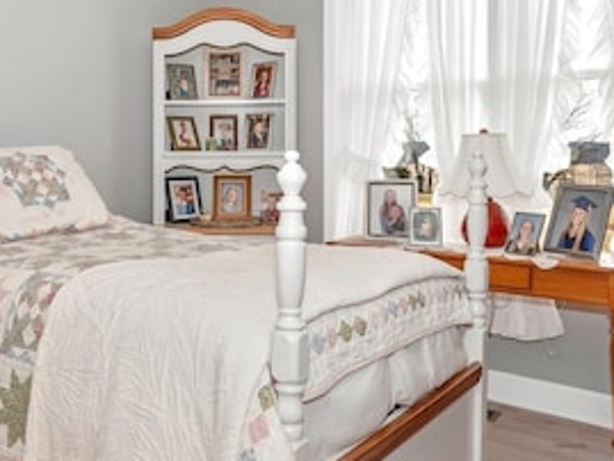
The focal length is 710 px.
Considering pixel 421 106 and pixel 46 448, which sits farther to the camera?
pixel 421 106

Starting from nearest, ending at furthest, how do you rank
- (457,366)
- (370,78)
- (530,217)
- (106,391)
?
(106,391)
(457,366)
(530,217)
(370,78)

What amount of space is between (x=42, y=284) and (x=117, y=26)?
7.50 ft

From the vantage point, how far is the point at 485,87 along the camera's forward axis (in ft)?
11.5

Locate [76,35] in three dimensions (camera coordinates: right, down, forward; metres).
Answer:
(-1.18, -1.00, 3.45)

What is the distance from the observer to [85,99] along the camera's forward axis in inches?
139

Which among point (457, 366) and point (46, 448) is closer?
point (46, 448)

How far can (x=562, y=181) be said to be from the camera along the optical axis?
3.24 meters

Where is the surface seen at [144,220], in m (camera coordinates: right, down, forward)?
(-0.92, -0.06, 3.93)

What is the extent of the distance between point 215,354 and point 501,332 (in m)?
2.37

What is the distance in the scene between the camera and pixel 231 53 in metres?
3.89

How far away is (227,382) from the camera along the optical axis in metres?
1.38

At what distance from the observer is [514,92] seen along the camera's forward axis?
342cm

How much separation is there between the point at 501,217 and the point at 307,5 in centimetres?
164

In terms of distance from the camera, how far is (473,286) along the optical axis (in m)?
2.18

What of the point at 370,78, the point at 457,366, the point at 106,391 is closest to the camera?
the point at 106,391

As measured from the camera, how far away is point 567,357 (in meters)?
3.48

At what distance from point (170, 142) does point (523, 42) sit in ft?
5.96

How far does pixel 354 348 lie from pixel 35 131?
230cm

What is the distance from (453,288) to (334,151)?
190 cm

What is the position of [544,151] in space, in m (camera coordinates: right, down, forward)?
(1.03, -0.36, 3.39)

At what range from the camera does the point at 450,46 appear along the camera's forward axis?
3.56m

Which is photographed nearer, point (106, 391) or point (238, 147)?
point (106, 391)
